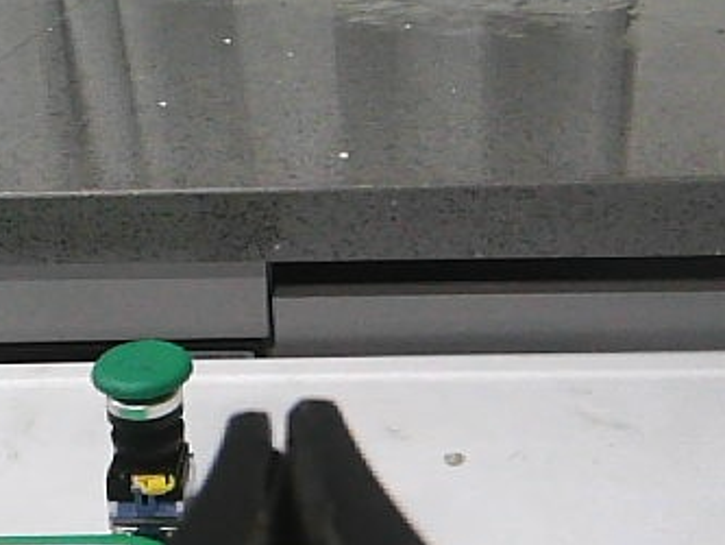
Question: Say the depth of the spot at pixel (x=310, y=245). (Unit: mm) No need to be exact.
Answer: 536 mm

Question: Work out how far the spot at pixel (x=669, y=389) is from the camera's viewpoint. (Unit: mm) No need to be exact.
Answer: 546 mm

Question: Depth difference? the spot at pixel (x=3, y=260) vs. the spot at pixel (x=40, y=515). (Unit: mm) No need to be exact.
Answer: 85 mm

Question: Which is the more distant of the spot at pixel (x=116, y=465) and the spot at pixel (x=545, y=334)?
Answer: The spot at pixel (x=545, y=334)

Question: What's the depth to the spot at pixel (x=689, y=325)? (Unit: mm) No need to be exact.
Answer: 577 mm

